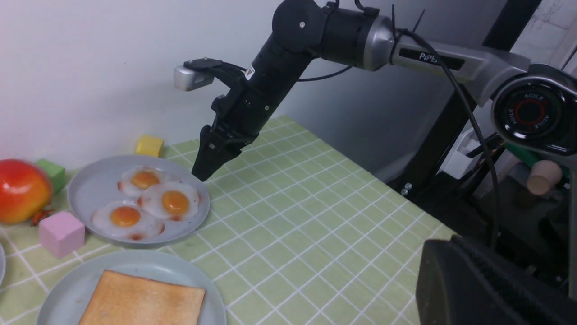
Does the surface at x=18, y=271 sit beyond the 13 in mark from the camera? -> yep
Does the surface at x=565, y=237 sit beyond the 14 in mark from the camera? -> yep
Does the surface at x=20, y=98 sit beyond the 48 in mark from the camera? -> nope
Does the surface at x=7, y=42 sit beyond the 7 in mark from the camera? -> yep
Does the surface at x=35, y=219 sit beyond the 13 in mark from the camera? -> yep
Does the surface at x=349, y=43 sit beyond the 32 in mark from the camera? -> nope
